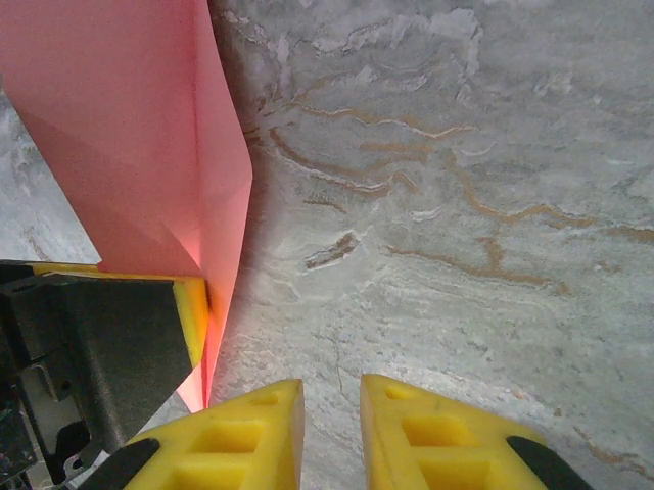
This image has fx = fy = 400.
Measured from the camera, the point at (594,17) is 0.083 metres away.
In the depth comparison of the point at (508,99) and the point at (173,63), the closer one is the point at (508,99).
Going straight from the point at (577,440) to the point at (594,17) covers 0.095 metres.
